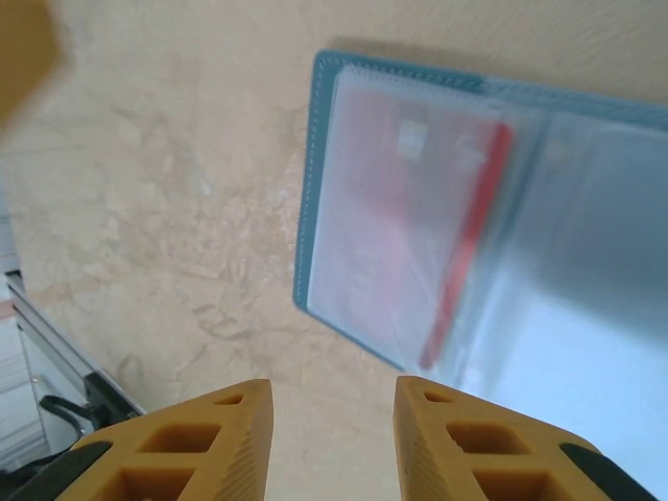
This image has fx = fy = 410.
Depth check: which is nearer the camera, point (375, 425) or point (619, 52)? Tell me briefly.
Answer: Closer: point (619, 52)
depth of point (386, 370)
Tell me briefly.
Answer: Close to 16.5 centimetres.
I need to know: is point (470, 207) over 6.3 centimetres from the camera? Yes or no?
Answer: yes
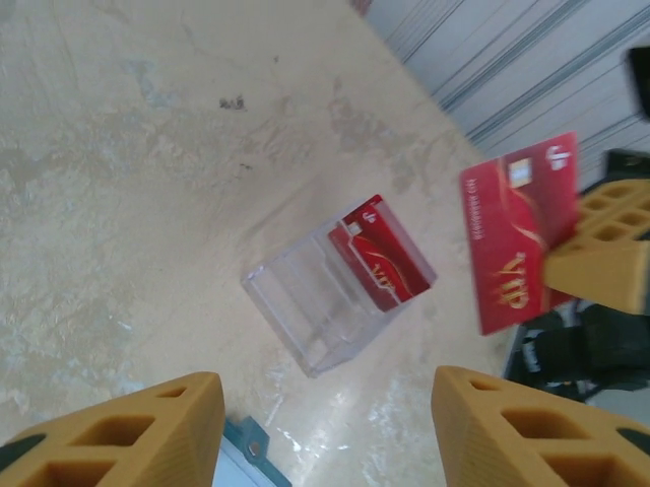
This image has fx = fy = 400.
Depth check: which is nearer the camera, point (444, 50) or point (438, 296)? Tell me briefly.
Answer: Closer: point (438, 296)
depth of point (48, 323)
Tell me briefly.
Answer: Close to 25.7 centimetres.
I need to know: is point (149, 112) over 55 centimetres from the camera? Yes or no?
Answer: no
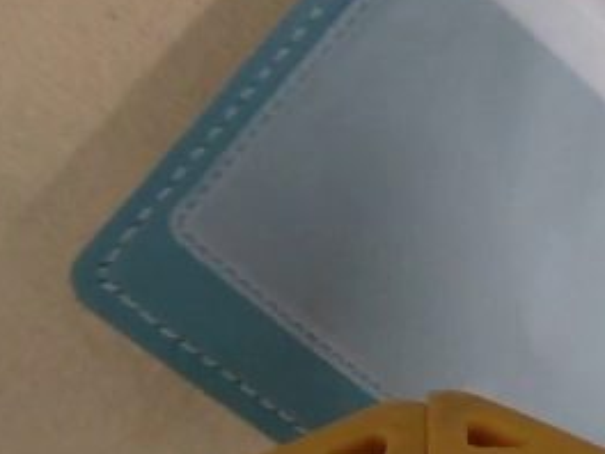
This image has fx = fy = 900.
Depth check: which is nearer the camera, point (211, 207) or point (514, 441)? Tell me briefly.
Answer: Closer: point (514, 441)
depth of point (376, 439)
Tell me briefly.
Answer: Close to 8.5 centimetres.
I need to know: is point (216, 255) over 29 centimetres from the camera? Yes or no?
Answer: no
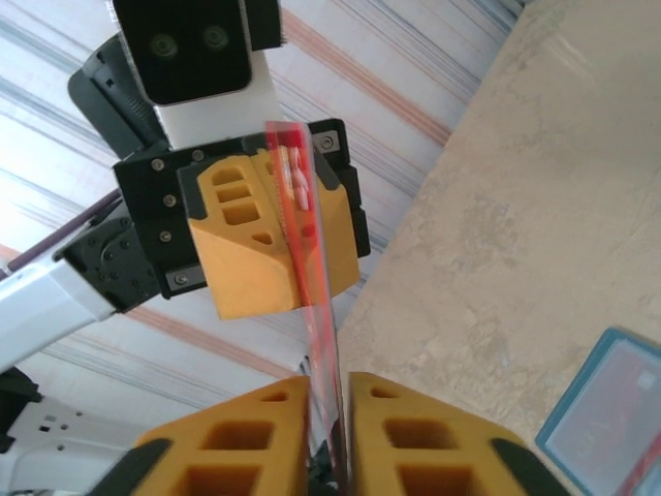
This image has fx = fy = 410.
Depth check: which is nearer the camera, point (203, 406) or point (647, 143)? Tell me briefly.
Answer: Closer: point (647, 143)
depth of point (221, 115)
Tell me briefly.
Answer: Close to 16.9 centimetres.
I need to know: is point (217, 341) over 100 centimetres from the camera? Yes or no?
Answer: no
